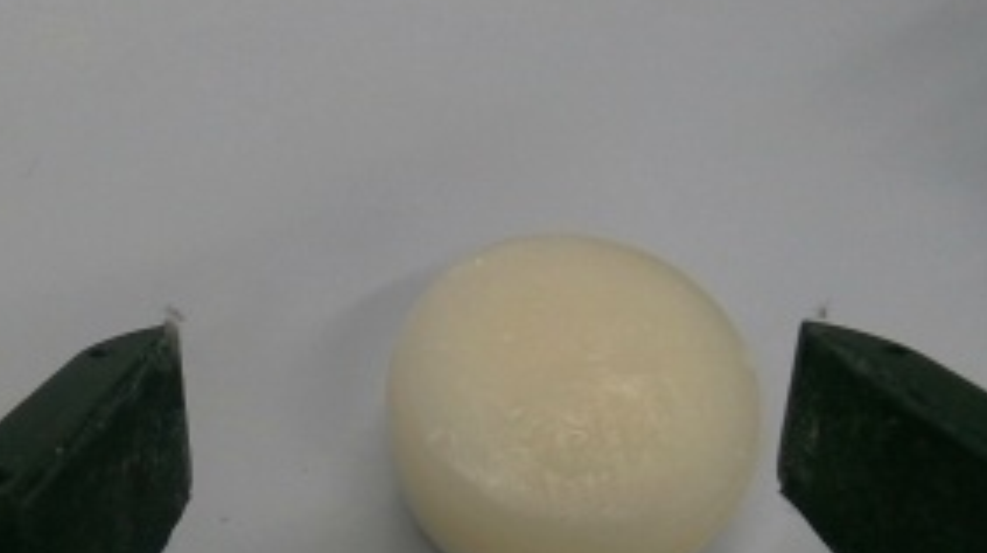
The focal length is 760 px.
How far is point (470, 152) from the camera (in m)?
0.205
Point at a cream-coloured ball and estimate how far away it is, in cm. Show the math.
Location: (572, 383)
Opposite edges: (390, 418), (757, 418)
Span in pixels = 757 - 390 = 367 px
True span ≈ 6.2 cm
Depth = focal length × true span / span in pixels = 760 × 6.2 / 367 = 12.8 cm
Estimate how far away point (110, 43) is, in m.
0.228
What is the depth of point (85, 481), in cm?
7.3
